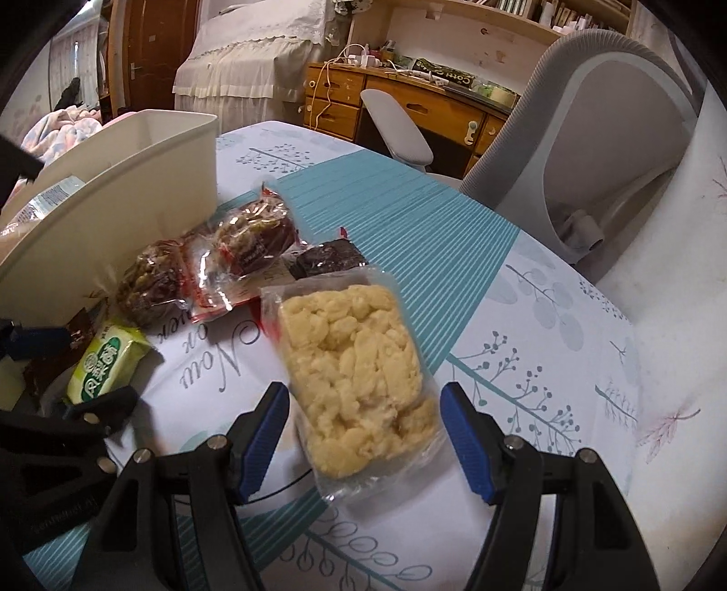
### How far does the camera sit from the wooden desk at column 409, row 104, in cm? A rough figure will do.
Looks like 76 cm.

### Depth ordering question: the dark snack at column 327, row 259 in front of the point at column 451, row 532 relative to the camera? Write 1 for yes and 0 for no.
0

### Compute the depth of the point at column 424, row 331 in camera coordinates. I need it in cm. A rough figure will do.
Roughly 17 cm.

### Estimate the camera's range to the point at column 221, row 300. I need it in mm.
Roughly 139 mm.

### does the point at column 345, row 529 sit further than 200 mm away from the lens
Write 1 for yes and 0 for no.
0

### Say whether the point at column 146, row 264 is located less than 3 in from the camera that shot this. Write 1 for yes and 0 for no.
0

